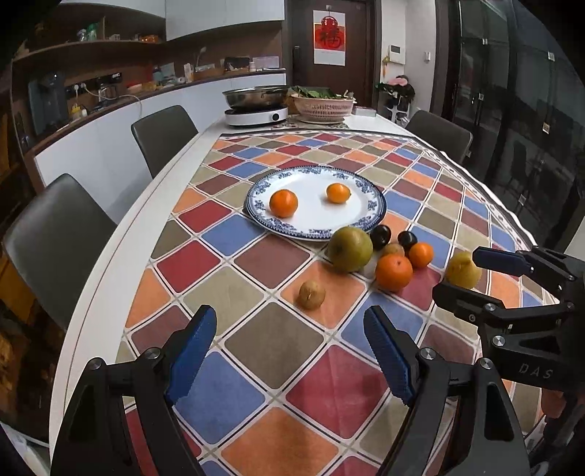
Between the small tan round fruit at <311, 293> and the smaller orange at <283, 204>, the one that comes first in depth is the small tan round fruit.
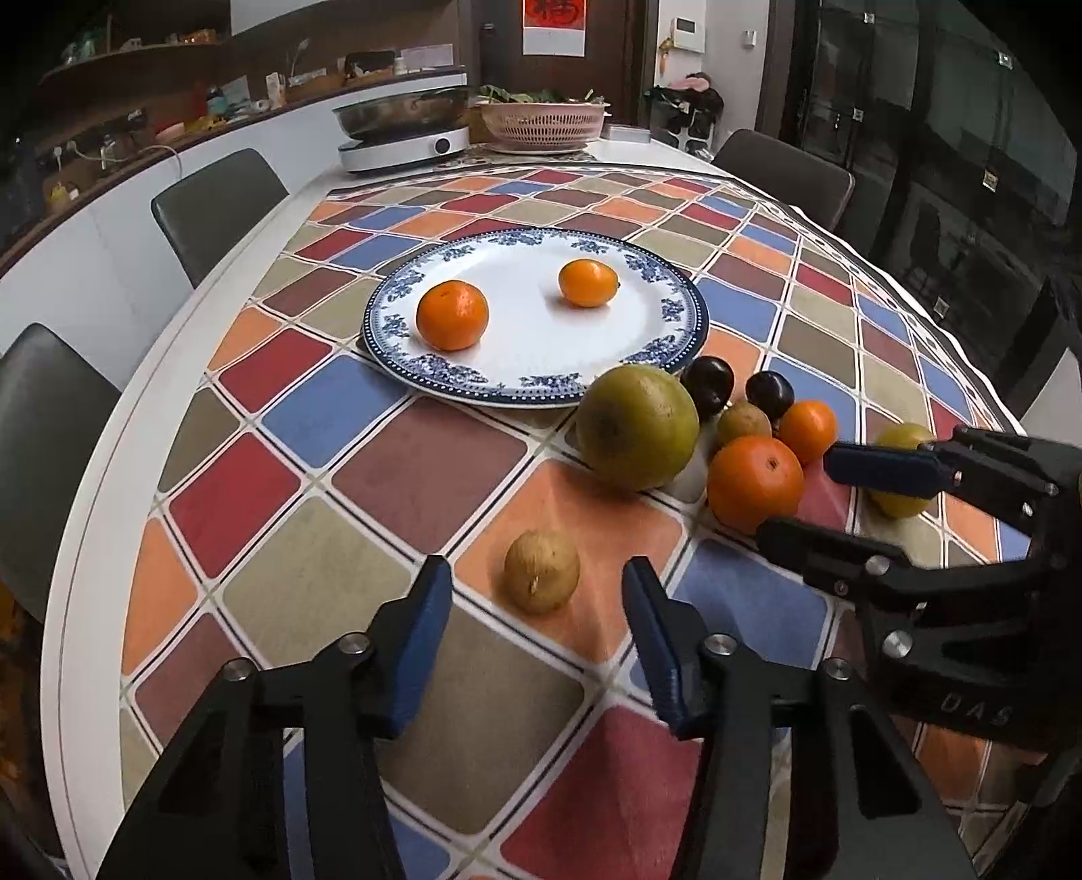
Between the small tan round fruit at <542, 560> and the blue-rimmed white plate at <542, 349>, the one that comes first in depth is the small tan round fruit.
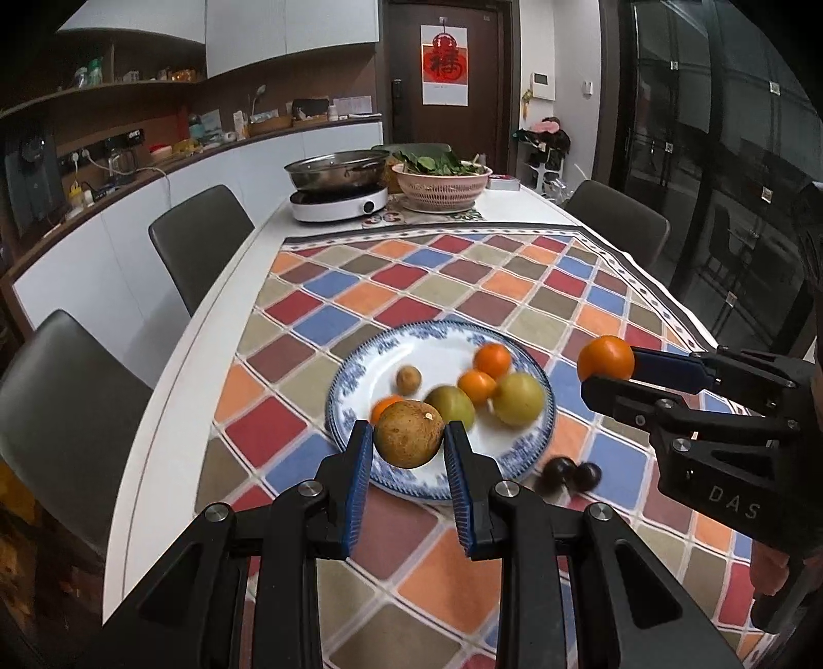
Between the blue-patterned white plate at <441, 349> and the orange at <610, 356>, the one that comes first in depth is the orange.
